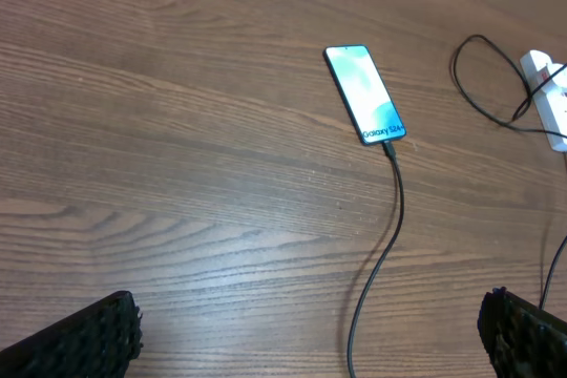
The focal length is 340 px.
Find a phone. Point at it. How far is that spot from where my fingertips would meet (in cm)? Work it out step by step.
Where the fingertips would meet: at (298, 310), depth ≈ 9.5 cm
Phone: at (375, 116), depth ≈ 47.3 cm
Ahead = object depth - fingertip depth = 47.3 - 9.5 = 37.8 cm
Right of the fingertips ≈ 10.3 cm
Down from the fingertips ≈ -13.6 cm
Total distance = sqrt(ahead^2 + right^2 + down^2) = sqrt(37.8^2 + 10.3^2 + (-13.6)^2) = 41.5 cm
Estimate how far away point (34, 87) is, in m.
0.338
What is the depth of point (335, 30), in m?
0.515
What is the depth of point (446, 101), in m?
0.548
